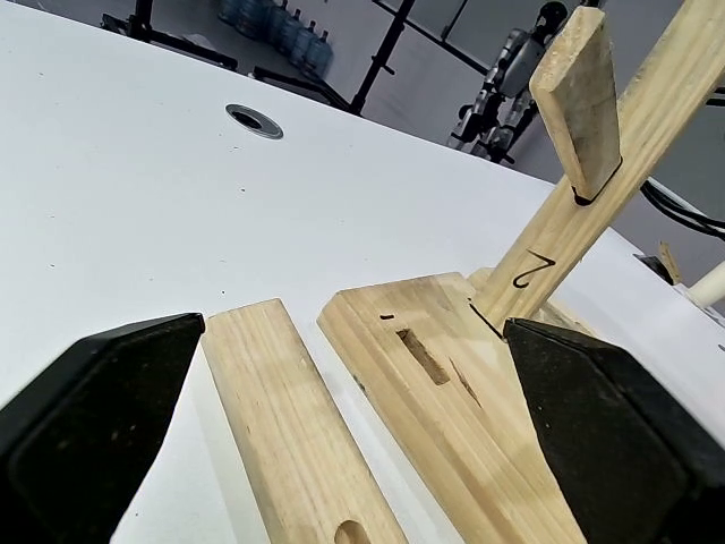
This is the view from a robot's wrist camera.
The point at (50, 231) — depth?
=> The camera sees the point at (50, 231) at a depth of 156 mm.
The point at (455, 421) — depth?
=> The camera sees the point at (455, 421) at a depth of 159 mm.
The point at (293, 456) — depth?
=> The camera sees the point at (293, 456) at a depth of 113 mm.
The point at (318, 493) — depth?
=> The camera sees the point at (318, 493) at a depth of 108 mm.
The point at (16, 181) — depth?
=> The camera sees the point at (16, 181) at a depth of 166 mm.
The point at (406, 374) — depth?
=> The camera sees the point at (406, 374) at a depth of 165 mm.
